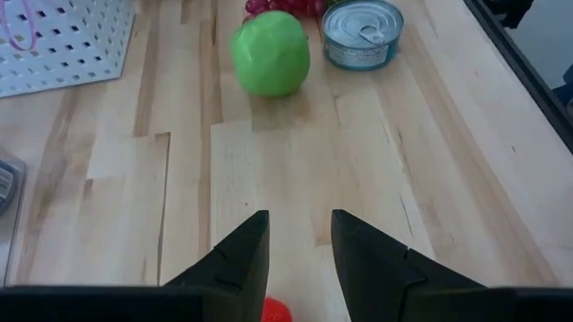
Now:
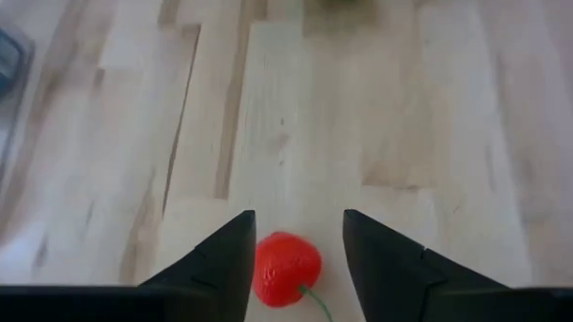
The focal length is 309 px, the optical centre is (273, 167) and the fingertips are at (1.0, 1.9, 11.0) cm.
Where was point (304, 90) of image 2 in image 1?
[260, 176]
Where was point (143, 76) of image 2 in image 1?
[126, 181]
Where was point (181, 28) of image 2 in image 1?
[154, 138]
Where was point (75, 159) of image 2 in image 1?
[73, 260]
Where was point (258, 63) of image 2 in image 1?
[221, 158]
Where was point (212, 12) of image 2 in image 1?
[178, 122]
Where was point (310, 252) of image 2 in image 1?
[281, 309]
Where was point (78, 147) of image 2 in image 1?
[75, 250]
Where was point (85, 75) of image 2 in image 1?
[75, 187]
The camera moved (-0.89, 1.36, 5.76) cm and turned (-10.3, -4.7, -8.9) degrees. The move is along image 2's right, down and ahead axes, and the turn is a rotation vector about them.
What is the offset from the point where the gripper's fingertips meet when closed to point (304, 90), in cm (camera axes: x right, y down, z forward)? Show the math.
In image 1: (260, 176)
Lens distortion: small
Without the rotation = (260, 176) rotated by (10.3, 4.7, 8.9) degrees = (288, 120)
Shift in y = 120 - 90 = 30 px
Pixels from centre = 120 - 167 = -47 px
Depth = (focal length * move down - pixels from centre * move ahead) / shift = (309 * 1.36 - (-47) * 5.76) / 30 = (420.24 - (-270.72)) / 30 = 690.96 / 30 = 23.0 cm
Right of the camera = (x - centre x) * depth / focal length = (304 - 273) * 23.0 / 309 = 2.3 cm
Down from the camera = (y - centre y) * depth / focal length = (90 - 167) * 23.0 / 309 = -5.7 cm
From the fingertips = (right, down, depth) - fingertips = (2.3, -5.7, 23.0) - (1.0, 1.9, 11.0) = (1.3, -7.6, 12.0) cm
Would the fingertips close on that exact spot? no
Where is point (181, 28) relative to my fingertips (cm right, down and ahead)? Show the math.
In image 1: (154, 138)
Lens distortion: small
Without the rotation = (154, 138) rotated by (10.3, 4.7, 8.9) degrees = (189, 66)
Shift in y = 66 - 28 = 38 px
Pixels from centre = 66 - 167 = -101 px
Depth = (focal length * move down - pixels from centre * move ahead) / shift = (309 * 1.36 - (-101) * 5.76) / 38 = (420.24 - (-581.76)) / 38 = 1002 / 38 = 26.4 cm
Right of the camera: about -8.0 cm
Down from the camera: about -11.9 cm
From the fingertips = (right, down, depth) - fingertips = (-8.0, -11.9, 26.4) - (1.0, 1.9, 11.0) = (-9.0, -13.8, 15.4) cm
Would the fingertips close on that exact spot? no
